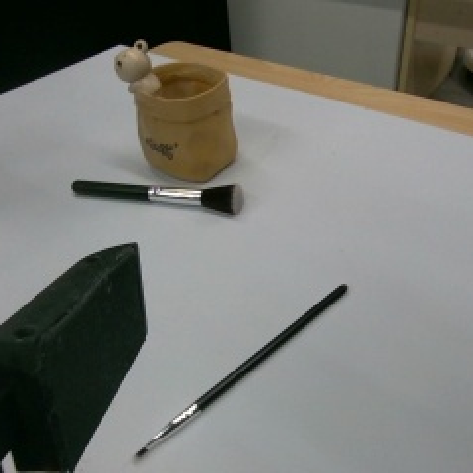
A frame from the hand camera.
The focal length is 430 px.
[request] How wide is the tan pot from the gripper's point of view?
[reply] About 0.075 metres
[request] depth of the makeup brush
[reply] About 0.326 metres
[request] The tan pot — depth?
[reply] About 0.321 metres
